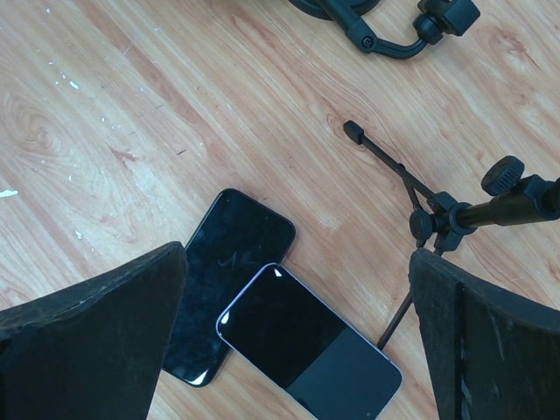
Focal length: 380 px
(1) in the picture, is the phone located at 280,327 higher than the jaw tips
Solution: Nope.
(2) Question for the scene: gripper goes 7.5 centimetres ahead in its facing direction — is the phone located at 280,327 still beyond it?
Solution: Nope.
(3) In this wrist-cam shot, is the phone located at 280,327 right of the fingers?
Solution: Nope.
